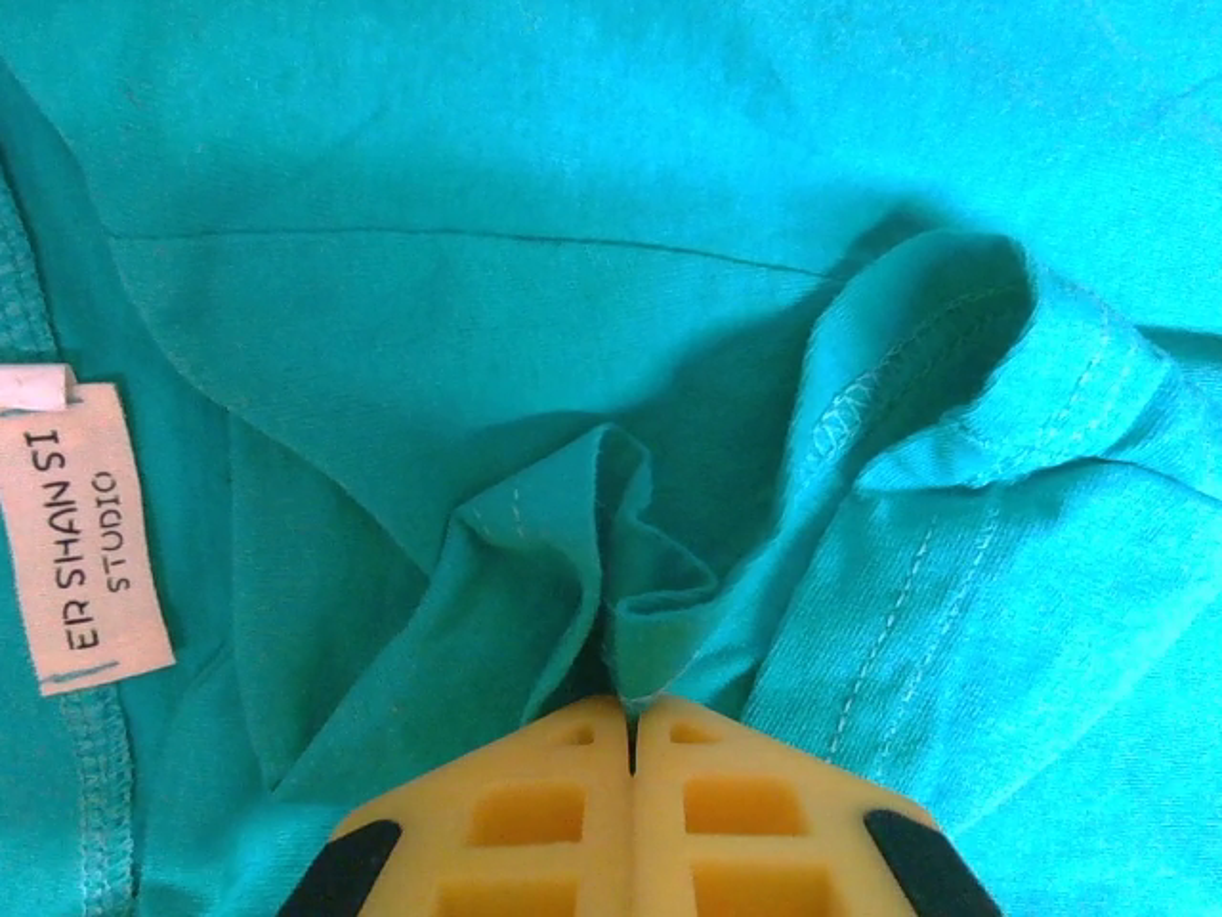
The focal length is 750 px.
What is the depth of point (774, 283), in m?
0.106
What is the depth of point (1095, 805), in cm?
12.4
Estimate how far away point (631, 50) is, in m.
0.099
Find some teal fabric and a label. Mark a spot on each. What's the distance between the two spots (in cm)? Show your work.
Teal fabric: at (745, 358), depth ~ 10.7 cm
Label: at (69, 486), depth ~ 9.5 cm
Difference in the image plane ~ 9.1 cm
Depth difference = 10.7 - 9.5 = 1.2 cm
Total distance = sqrt(difference in the image plane**2 + depth difference**2) = sqrt(9.1**2 + 1.2**2) = 9.2 cm
